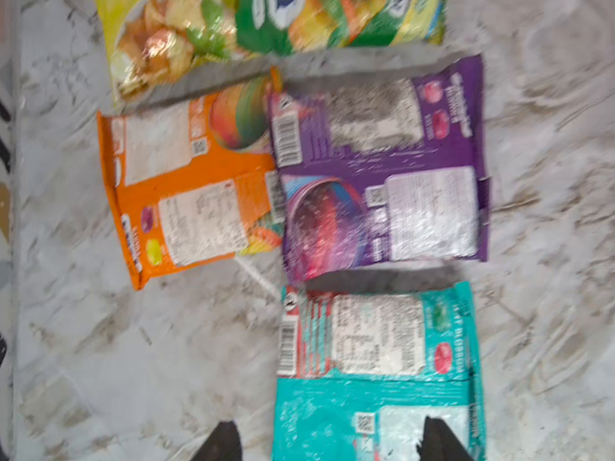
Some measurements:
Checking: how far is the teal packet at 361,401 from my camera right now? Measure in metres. Roughly 0.236 metres from the viewpoint.
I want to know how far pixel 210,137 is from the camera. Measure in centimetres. Depth: 27.7 centimetres.
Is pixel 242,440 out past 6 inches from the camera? Yes.
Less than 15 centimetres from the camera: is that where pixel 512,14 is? No.
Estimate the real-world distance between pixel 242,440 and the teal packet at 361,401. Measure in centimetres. Roughly 10.8 centimetres.
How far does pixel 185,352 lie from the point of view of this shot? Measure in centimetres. It's 30.4 centimetres away.
